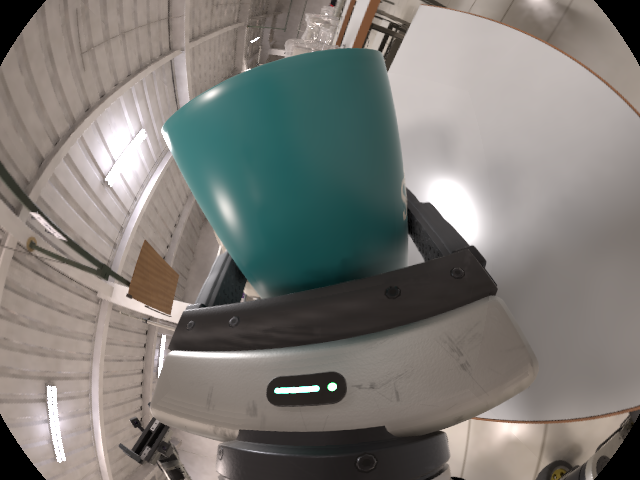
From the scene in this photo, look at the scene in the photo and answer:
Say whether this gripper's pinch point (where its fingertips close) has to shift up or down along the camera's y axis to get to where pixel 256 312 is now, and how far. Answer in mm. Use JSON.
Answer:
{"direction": "down", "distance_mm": 38}

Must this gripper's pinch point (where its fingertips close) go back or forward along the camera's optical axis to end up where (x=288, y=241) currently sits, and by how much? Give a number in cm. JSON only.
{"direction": "back", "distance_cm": 7.8}

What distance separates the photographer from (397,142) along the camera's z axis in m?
0.077

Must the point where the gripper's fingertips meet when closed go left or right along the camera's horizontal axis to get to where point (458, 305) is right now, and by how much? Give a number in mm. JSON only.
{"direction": "right", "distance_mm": 36}

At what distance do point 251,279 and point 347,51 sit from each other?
0.328 feet

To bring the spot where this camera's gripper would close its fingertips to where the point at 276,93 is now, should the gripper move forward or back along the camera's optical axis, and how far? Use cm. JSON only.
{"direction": "back", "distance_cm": 10.6}

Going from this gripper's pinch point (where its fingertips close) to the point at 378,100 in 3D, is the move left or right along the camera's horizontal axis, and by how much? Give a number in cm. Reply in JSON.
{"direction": "right", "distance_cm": 1.9}

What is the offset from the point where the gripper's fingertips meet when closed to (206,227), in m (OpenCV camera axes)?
(-4.140, -0.441, 7.121)

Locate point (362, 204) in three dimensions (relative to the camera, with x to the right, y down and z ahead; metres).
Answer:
(0.014, -0.012, 0.072)

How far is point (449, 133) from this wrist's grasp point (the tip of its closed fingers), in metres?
0.163

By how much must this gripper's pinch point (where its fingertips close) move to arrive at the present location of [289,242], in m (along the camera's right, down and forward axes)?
(-0.010, 0.015, -0.078)

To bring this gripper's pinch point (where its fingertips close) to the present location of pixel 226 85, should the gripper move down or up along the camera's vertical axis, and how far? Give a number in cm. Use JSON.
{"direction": "up", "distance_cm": 2.5}

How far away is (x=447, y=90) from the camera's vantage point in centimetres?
17.4

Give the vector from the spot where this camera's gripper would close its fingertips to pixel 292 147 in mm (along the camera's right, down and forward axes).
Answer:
(-7, -10, -97)

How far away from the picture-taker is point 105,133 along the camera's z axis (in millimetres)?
1782

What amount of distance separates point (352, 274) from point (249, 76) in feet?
0.254

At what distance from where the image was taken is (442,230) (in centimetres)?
9.0

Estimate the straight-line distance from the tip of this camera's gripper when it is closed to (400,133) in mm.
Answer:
225

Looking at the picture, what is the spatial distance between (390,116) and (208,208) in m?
0.076

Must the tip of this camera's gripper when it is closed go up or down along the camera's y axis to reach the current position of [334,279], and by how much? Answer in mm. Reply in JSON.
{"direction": "down", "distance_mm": 30}
